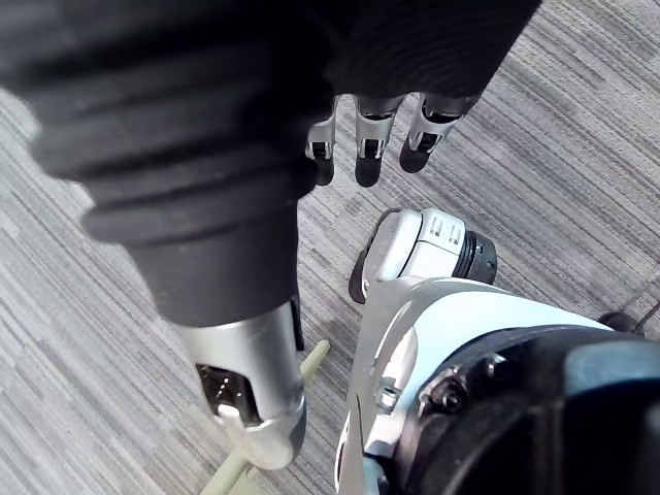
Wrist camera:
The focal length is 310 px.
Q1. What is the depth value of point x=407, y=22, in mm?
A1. 59 mm

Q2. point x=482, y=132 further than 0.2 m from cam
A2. yes

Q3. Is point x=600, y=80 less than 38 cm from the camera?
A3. no

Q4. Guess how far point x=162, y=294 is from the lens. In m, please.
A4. 0.065 m

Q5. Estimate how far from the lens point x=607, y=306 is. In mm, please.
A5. 514 mm

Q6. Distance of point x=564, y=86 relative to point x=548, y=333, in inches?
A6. 24.0 in

